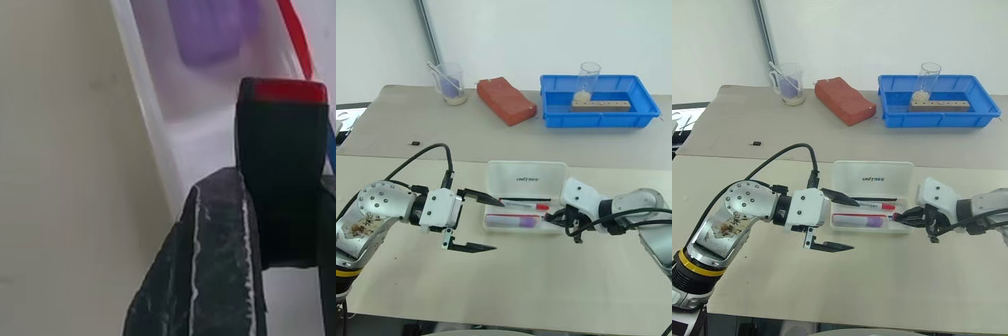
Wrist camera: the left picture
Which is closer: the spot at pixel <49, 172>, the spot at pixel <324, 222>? spot at pixel <324, 222>
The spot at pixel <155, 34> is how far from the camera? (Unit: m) 0.151
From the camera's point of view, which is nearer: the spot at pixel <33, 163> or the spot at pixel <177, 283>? spot at pixel <177, 283>
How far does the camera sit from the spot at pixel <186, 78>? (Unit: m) 0.149
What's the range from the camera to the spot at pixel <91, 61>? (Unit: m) 0.152
